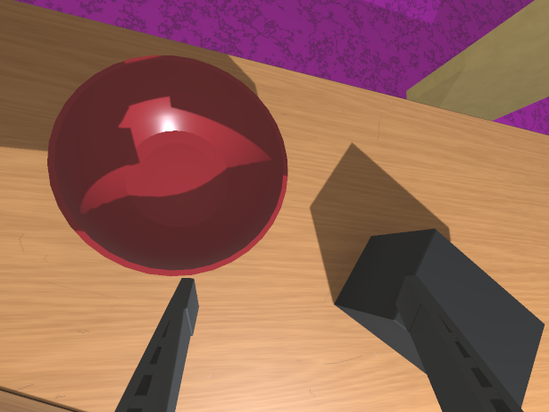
<question>is pixel (x=538, y=88) closer than 200 centimetres to the camera
Return a boolean.</question>
<answer>True</answer>
<question>Which lies at the greater depth: the box at (x=457, y=294) or pixel (x=328, y=346)?</question>
<answer>Pixel (x=328, y=346)</answer>
<question>Give me the depth of pixel (x=4, y=84).</question>
<answer>19 centimetres</answer>
<question>Determine the additional camera distance of pixel (x=512, y=194) over pixel (x=205, y=130).</question>
<answer>11 centimetres</answer>
